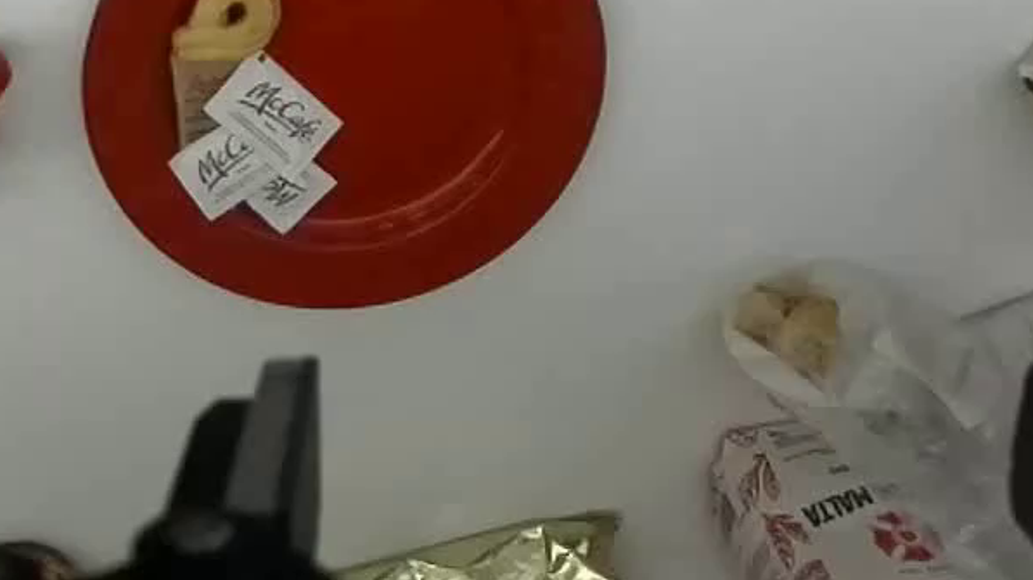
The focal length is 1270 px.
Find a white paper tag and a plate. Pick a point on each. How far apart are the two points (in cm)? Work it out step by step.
White paper tag: pixel (262, 101), depth ≈ 61.2 cm
Plate: pixel (440, 37), depth ≈ 61.7 cm
Difference across the image ≈ 9.2 cm
Depth difference = 61.7 − 61.2 = 0.5 cm
Distance = √(difference across the image² + depth difference²) = √(9.2² + 0.5²) = 9.2 cm
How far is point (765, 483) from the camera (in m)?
0.72
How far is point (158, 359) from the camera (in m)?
0.72
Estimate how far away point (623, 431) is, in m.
0.80
